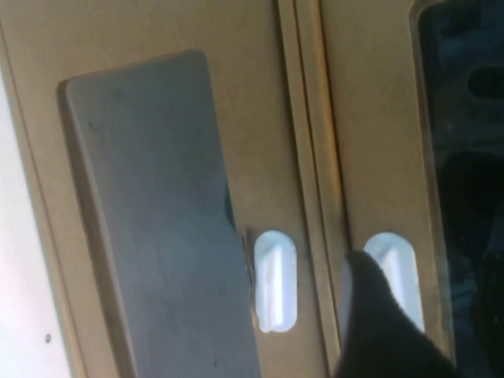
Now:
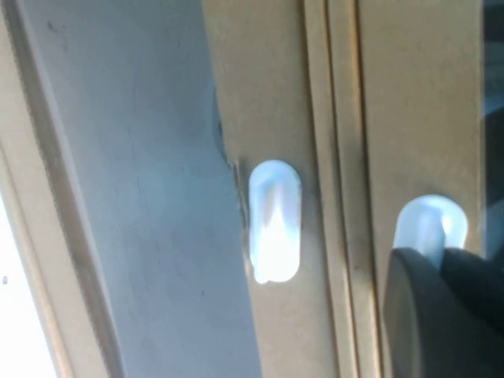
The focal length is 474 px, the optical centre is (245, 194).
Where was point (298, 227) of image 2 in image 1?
[294, 285]
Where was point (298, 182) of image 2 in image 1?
[294, 248]
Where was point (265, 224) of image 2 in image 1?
[268, 282]
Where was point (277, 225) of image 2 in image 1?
[278, 284]
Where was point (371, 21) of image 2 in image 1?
[340, 131]
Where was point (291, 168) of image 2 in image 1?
[287, 236]
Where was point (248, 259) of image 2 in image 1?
[254, 313]
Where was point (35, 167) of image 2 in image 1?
[78, 239]
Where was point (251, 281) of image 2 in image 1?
[257, 332]
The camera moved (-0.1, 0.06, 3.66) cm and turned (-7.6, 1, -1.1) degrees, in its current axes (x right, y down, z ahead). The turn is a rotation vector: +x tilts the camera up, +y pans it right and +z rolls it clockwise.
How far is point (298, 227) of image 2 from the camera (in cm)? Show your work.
In image 1: (294, 285)
Lens distortion: small
Without the rotation = (294, 285) rotated by (7.6, -1, 1.1) degrees = (284, 222)
Disparity in x = 284 − 298 = -14 px
Pixels from centre = 284 − 245 = 39 px
Depth = (focal length × move right − pixels from centre × move ahead) / disparity = (474 × (-0.1) − 39 × 3.66) / (-14) = (-47.4 − 142.74) / (-14) = -190.14 / (-14) = 13.6 cm
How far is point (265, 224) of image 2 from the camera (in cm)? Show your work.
In image 1: (268, 282)
Lens distortion: small
Without the rotation = (268, 282) rotated by (7.6, -1, 1.1) degrees = (258, 218)
Disparity in x = 258 − 265 = -7 px, too small to triangulate
Depth by eye ≈ 13.2 cm
